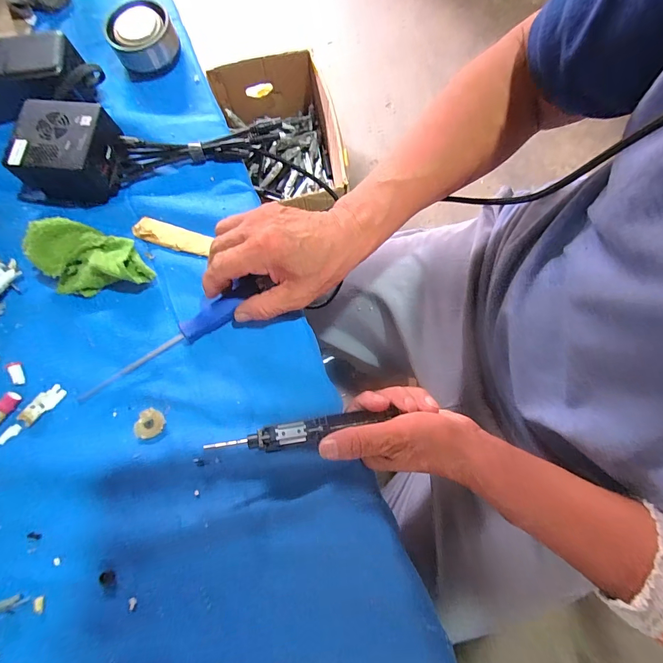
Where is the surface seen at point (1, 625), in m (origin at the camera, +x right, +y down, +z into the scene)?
(-0.249, 0.222, 0.276)

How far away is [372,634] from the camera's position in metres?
0.266

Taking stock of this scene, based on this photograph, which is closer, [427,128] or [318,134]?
[427,128]

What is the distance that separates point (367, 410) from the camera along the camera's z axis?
30.3 cm

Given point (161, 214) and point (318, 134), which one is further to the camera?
point (318, 134)

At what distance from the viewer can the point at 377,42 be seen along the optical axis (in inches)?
45.73

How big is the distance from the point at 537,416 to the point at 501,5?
1504 millimetres

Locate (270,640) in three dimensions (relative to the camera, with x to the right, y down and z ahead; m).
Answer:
(-0.045, 0.228, 0.270)

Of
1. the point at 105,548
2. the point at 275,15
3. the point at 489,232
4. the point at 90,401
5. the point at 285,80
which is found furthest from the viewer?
the point at 275,15

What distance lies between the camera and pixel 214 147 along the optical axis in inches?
14.16

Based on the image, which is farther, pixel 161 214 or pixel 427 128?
pixel 161 214

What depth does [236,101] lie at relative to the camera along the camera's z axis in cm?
102.1

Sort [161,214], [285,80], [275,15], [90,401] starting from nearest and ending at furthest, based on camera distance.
[90,401] < [161,214] < [285,80] < [275,15]

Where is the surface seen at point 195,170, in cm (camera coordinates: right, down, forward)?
(-13.7, -16.2, 36.8)

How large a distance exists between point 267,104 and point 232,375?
101.7 cm

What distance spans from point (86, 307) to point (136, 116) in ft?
0.679

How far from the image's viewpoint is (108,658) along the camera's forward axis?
0.887 feet

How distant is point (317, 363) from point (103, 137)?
0.294m

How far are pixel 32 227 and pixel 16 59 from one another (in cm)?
18.1

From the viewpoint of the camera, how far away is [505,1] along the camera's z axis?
120.9 cm

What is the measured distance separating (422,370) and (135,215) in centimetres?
35.3

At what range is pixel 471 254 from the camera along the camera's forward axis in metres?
0.413

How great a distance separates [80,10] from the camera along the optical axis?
0.424 m
